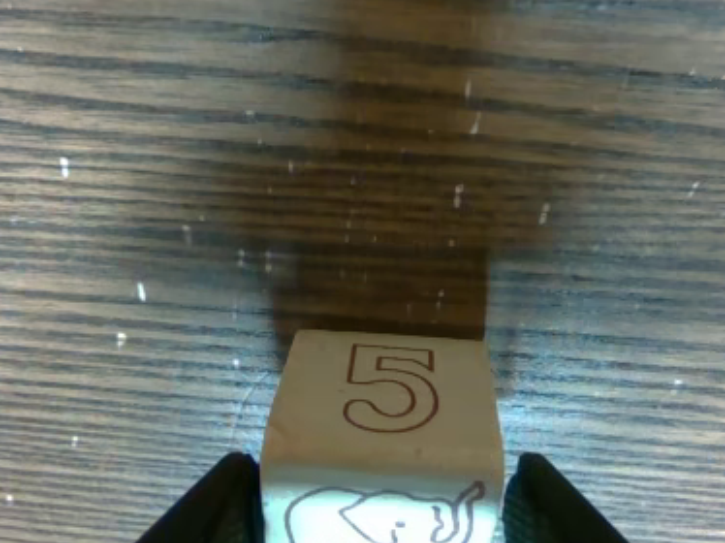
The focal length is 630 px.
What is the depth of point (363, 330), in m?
0.104
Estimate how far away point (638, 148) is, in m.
0.087
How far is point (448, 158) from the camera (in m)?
0.090
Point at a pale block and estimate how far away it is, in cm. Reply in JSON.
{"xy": [380, 443], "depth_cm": 8.1}
